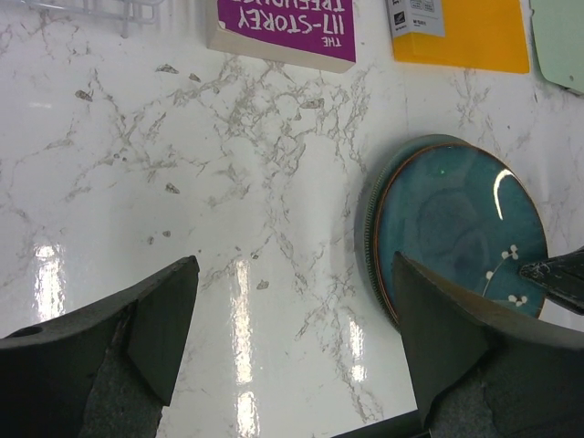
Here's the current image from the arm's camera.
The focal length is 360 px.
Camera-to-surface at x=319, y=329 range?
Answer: 31.5cm
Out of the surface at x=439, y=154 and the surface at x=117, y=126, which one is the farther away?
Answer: The surface at x=439, y=154
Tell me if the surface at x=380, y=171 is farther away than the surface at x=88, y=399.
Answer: Yes
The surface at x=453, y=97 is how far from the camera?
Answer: 41.0cm
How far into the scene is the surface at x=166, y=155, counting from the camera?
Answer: 26.7cm
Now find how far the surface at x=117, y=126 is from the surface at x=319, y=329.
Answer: 22.9cm
